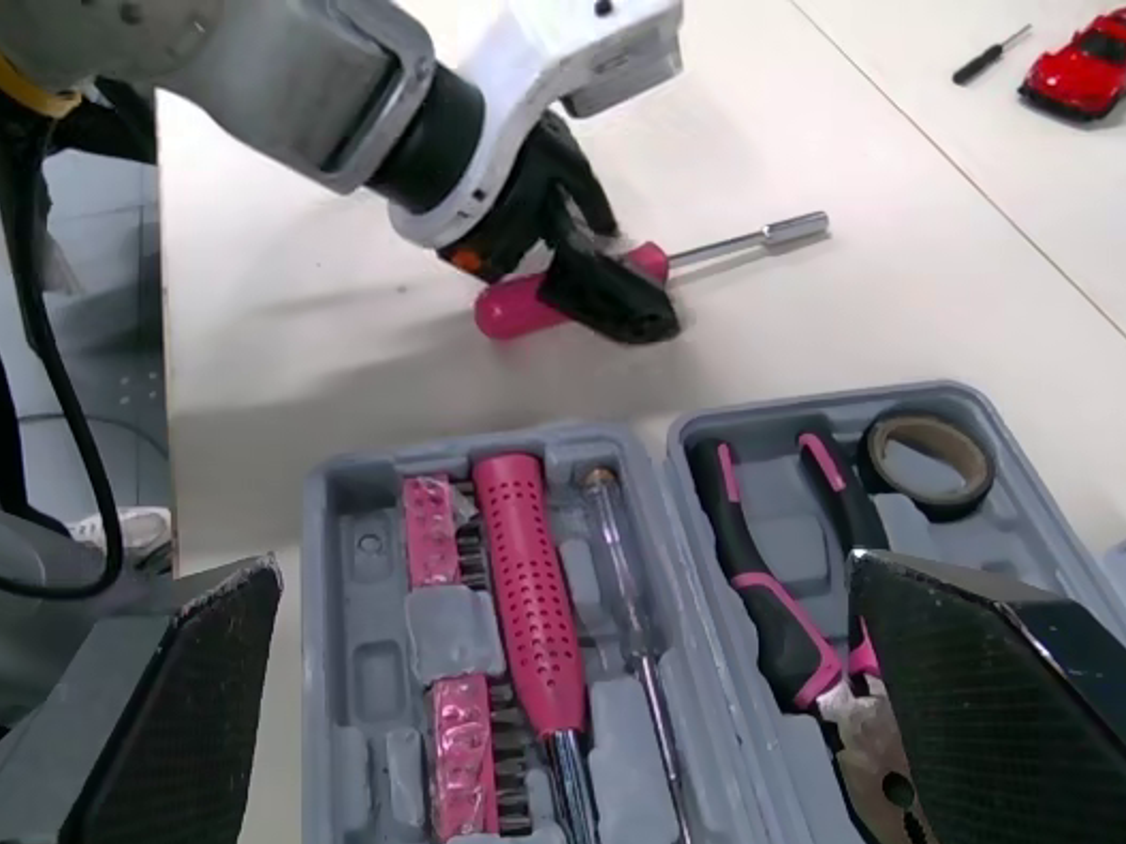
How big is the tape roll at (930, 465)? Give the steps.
Real size ≈ 4.4 cm
Endpoints: (864, 432), (986, 493)
Size in the image = sqrt((986 - 864)^2 + (493 - 432)^2) = 136 px
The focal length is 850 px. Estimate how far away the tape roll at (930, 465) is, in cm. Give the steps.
Distance = focal length * real size / size in the image = 850 * 4.4 / 136 = 27.5 cm
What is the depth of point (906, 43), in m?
0.482
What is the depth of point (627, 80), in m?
0.279
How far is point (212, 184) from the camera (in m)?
0.429
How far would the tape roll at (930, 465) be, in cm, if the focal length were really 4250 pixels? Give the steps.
Distance = focal length * real size / size in the image = 4250 * 4.4 / 136 = 137.5 cm
